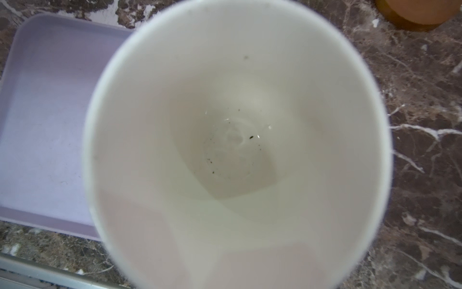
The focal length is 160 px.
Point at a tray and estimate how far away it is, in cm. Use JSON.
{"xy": [63, 49], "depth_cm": 19.9}
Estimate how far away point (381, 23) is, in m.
0.210
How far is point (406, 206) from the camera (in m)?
0.189
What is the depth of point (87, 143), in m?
0.043
